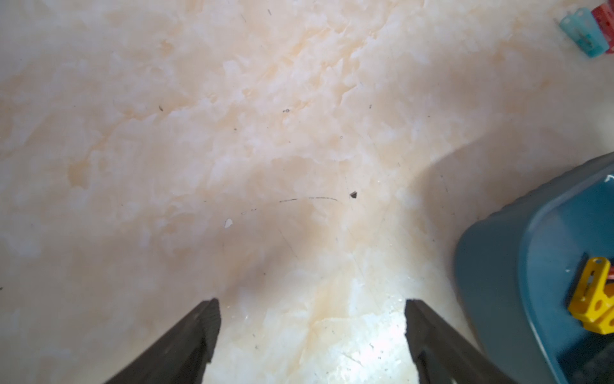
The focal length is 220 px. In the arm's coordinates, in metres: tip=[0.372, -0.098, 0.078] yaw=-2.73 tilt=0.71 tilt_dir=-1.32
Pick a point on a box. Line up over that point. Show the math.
Box: at (492, 266)
Spot straight below the gripper: (296, 284)
Offset right in the picture ≈ 0.118 m
Offset up in the picture ≈ 0.014 m
Picture right, in the arm's axes = (cos(yaw), sin(yaw)) = (cos(-2.73), sin(-2.73)) = (-0.916, -0.400)
Picture up, in the arm's axes = (-sin(yaw), cos(yaw)) = (0.400, -0.916)
Move = offset right × picture right + offset up × picture up = 0.118 × (-0.916, -0.400) + 0.014 × (0.400, -0.916) = (-0.102, -0.060) m
Goal = tip + move = (0.372, -0.098) + (-0.102, -0.060) = (0.270, -0.158) m
Length of the move = √((-0.102)² + (-0.060)²) = 0.118 m
Lined up to begin with (within 0.02 m)? 0.118 ≥ 0.02, so no
